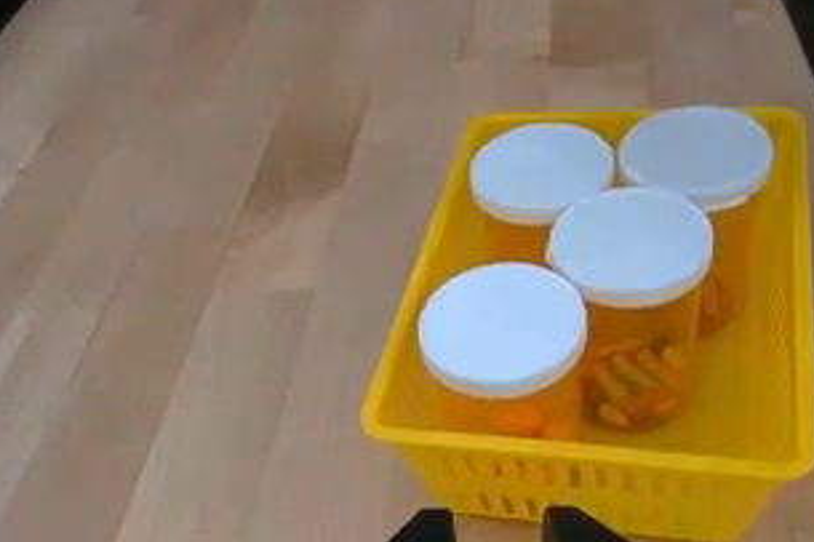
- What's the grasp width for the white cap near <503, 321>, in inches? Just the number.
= 1.7
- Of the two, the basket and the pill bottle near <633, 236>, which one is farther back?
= pill bottle
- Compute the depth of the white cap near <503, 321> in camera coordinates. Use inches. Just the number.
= 9.0
